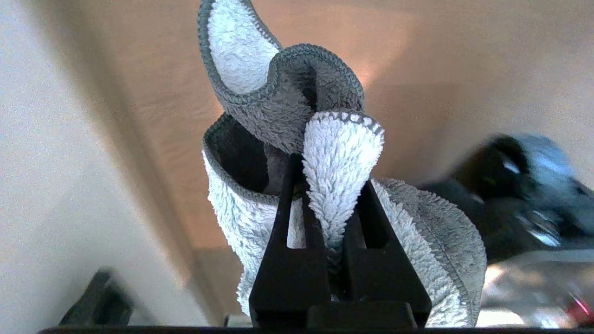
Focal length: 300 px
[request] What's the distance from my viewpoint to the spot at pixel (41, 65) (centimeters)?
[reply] Approximately 32.7 centimetres
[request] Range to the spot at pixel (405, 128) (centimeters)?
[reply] Approximately 49.3 centimetres
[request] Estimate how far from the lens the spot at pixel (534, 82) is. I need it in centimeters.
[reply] Approximately 43.9 centimetres
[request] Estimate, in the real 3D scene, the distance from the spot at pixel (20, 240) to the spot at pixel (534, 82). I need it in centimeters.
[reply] Approximately 68.1 centimetres
